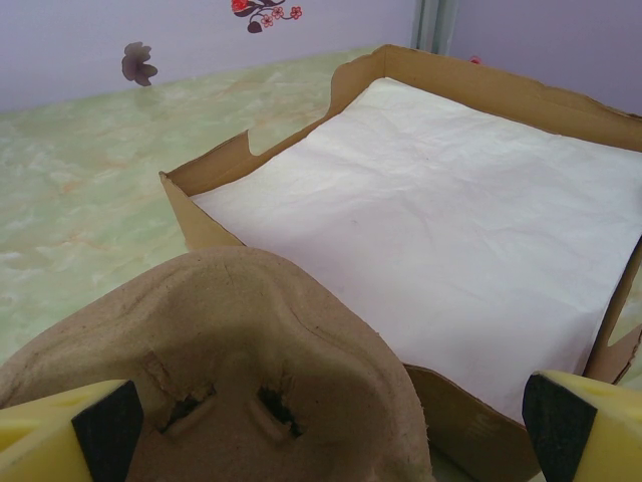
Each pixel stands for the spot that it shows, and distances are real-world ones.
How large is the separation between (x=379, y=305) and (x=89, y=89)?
381 mm

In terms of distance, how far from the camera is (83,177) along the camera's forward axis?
295 millimetres

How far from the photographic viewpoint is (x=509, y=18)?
1.135 ft

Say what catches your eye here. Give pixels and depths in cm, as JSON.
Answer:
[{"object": "brown pulp cup carrier", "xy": [232, 351], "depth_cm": 12.6}, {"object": "cardboard tray", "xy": [353, 83], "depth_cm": 29.0}]

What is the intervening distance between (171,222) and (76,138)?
0.159m

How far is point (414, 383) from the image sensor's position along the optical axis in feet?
0.404

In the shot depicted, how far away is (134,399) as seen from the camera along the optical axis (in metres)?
0.094

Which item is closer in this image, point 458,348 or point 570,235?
point 458,348

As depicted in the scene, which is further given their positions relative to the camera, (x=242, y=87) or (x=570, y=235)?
(x=242, y=87)

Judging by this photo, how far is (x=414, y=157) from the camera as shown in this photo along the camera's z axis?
244 mm

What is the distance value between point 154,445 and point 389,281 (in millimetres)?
113

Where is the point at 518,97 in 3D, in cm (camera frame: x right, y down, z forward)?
(13.0, -9.6, 25.9)

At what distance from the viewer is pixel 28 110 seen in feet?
1.230

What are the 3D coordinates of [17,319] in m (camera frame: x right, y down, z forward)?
(-0.165, 0.042, 0.208)

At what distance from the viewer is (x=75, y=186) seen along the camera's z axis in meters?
0.287

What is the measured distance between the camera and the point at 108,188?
0.285 m

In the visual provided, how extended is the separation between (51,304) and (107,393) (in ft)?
0.550

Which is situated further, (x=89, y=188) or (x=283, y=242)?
(x=89, y=188)
